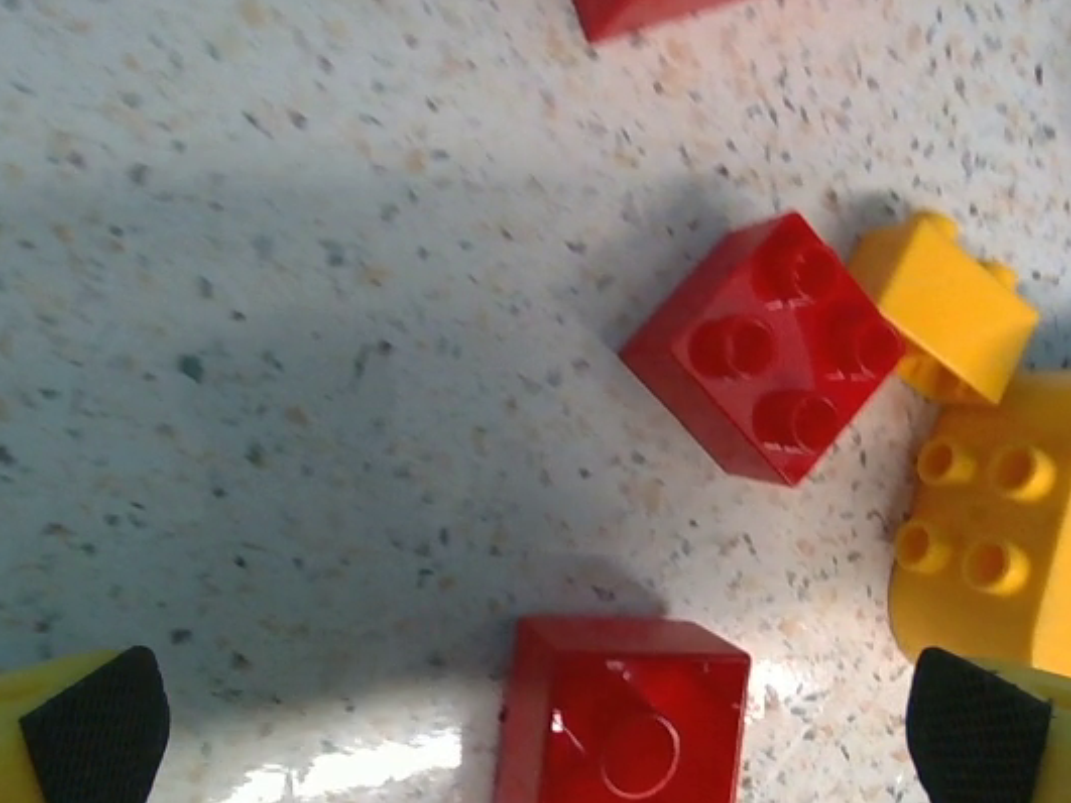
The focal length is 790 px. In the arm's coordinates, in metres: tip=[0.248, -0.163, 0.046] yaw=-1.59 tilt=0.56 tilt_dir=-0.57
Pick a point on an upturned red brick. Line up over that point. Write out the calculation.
Upturned red brick: pixel (618, 751)
Where the gripper would land: (469, 615)
Offset right in the picture ~ 0.016 m
Offset up in the picture ~ -0.015 m
Picture right, in the arm's axes = (cos(yaw), sin(yaw)) = (cos(-1.59), sin(-1.59)) = (-0.019, -1.000)
Picture up, in the arm's axes = (-sin(yaw), cos(yaw)) = (1.000, -0.019)
Move = offset right * picture right + offset up * picture up = 0.016 * (-0.019, -1.000) + (-0.015) * (1.000, -0.019) = (-0.015, -0.016) m
New position = tip + move = (0.248, -0.163) + (-0.015, -0.016) = (0.233, -0.179) m
Distance to move = sqrt((-0.015)**2 + (-0.016)**2) = 0.022 m
Already lined up (within 0.02 m)? 0.022 >= 0.02, so no
